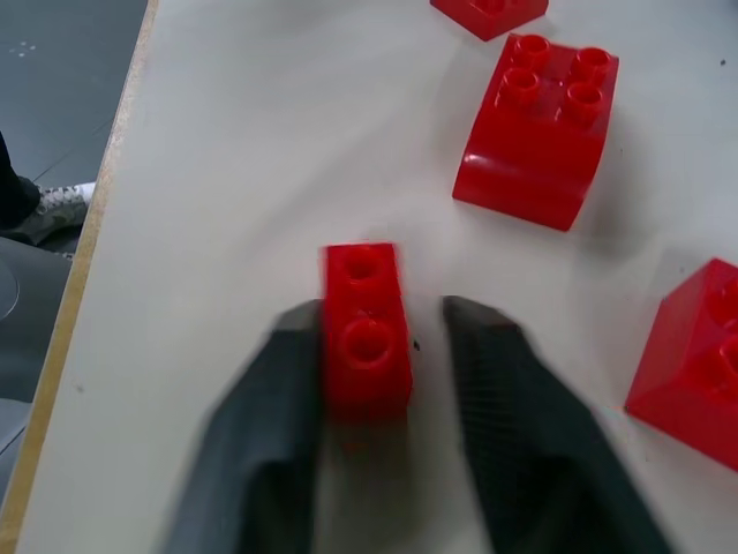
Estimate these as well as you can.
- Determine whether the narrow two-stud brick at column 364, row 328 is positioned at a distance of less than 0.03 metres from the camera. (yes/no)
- No
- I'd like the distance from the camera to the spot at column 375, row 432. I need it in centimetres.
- 9.4 centimetres
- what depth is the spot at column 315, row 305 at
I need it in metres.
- 0.095 metres
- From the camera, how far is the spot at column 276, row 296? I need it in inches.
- 4.4 inches
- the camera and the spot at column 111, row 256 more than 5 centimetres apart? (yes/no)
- Yes
